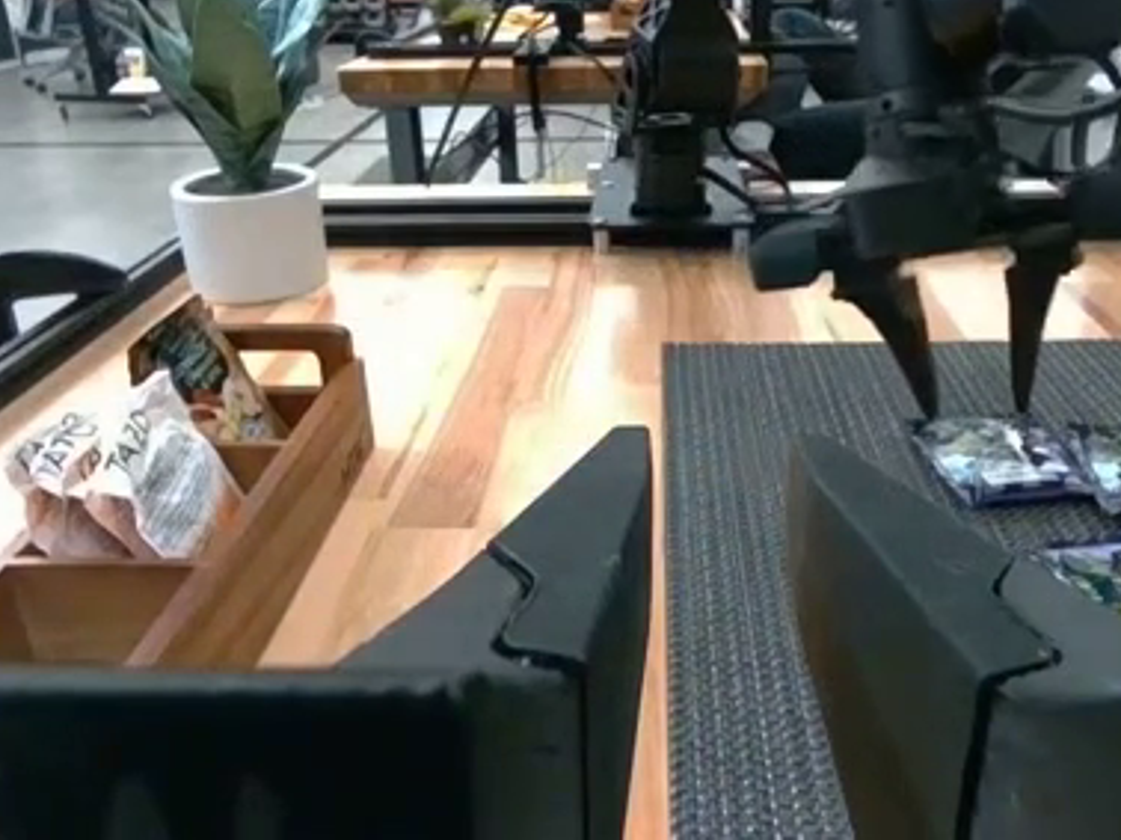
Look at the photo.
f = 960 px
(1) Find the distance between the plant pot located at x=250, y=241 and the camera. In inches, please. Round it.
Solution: 26 inches
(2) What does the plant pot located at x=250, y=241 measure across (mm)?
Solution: 95 millimetres
